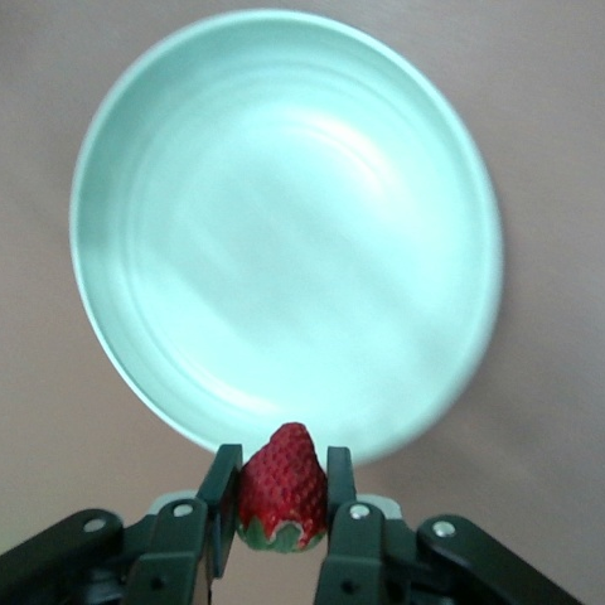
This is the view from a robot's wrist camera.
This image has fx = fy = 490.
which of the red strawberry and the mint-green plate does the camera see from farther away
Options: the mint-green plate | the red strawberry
the mint-green plate
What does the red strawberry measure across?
26 mm
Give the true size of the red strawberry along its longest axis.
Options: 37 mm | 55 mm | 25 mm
37 mm
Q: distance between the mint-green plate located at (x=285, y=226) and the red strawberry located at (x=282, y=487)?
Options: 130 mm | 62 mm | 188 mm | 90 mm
130 mm
